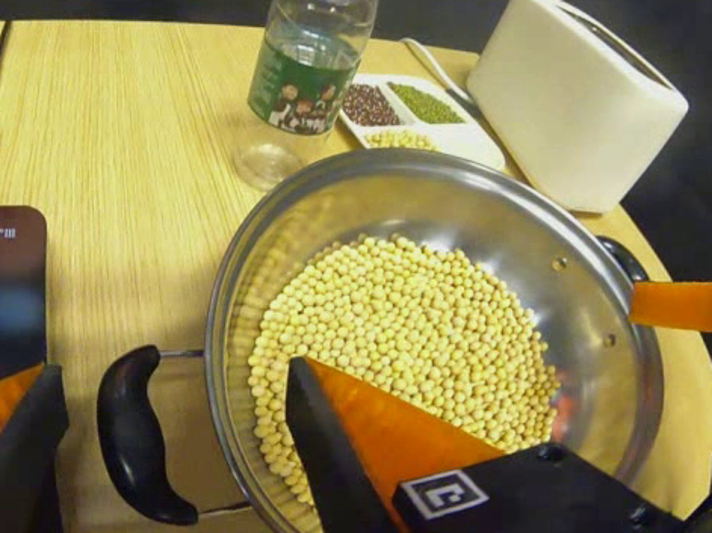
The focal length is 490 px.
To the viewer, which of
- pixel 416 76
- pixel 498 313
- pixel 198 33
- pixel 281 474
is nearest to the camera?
pixel 281 474

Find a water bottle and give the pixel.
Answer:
(318,21)

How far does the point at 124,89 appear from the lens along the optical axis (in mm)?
344

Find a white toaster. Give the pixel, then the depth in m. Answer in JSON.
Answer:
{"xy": [575, 100], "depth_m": 0.395}

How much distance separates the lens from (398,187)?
29.1 centimetres

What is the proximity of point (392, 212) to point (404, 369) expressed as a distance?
0.362 feet

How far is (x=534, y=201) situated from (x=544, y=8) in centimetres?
25.7

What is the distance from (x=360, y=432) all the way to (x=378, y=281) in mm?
181

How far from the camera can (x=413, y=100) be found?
473 millimetres

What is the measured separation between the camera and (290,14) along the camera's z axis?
21.8 cm

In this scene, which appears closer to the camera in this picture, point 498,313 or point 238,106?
point 498,313

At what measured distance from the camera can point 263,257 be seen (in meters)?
0.223

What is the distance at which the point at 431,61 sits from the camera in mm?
563

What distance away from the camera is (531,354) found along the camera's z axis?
1.024 ft

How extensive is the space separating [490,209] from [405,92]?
0.227 metres

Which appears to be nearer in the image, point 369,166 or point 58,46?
point 369,166

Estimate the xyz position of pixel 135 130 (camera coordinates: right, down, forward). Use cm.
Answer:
(-16.2, -11.4, 31.7)

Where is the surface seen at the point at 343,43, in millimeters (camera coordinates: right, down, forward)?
(1, -129, 229)

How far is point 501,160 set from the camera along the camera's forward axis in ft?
1.502
